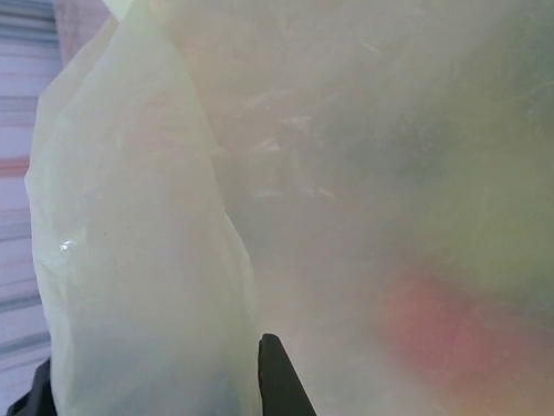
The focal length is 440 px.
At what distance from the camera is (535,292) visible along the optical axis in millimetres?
197

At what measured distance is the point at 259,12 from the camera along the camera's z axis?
0.326m

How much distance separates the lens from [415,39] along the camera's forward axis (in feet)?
0.760

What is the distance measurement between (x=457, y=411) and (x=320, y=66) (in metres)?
0.217

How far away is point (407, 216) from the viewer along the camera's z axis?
0.819ft

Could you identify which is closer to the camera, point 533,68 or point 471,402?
point 533,68

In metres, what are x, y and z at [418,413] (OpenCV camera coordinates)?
(0.081, 0.117, 0.252)

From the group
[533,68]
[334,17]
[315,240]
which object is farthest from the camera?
[315,240]

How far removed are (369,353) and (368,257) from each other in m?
0.061

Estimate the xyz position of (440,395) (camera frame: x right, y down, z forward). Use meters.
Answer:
(0.088, 0.101, 0.238)

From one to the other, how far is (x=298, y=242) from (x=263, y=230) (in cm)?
3.1

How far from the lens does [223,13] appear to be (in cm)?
35.1

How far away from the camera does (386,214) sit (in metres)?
0.260

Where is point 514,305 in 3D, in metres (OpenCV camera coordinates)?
(0.109, 0.045, 0.204)

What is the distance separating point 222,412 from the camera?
3.34 inches

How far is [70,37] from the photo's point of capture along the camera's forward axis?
65.5 cm

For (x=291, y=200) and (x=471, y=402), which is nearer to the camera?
(x=471, y=402)

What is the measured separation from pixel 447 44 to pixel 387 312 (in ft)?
0.493

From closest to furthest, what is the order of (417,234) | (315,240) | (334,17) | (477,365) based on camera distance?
1. (477,365)
2. (417,234)
3. (334,17)
4. (315,240)

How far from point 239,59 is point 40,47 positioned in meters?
0.558

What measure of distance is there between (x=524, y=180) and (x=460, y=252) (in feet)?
0.152

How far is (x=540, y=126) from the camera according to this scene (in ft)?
0.624

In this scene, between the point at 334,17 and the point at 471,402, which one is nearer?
the point at 471,402
